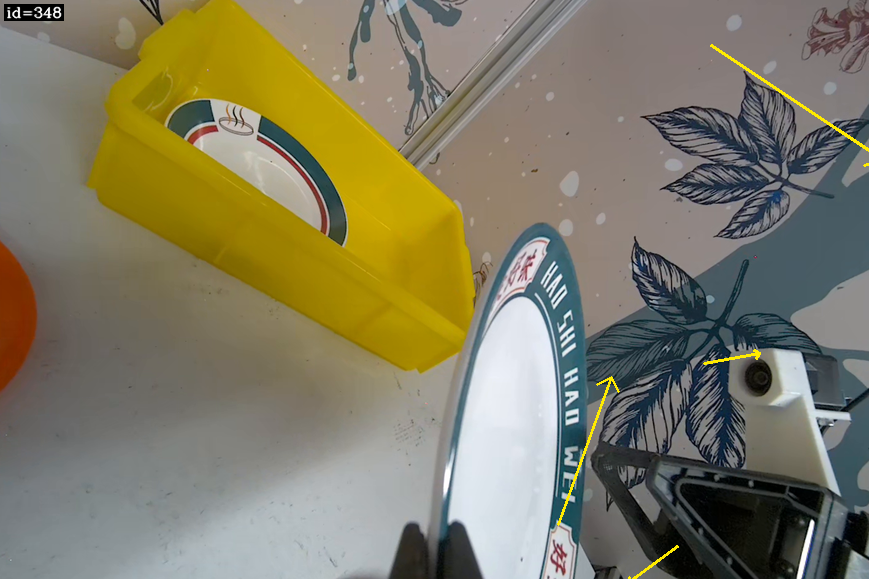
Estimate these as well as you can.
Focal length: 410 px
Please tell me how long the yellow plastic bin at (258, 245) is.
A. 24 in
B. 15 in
B
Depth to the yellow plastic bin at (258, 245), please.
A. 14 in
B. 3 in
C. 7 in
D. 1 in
A
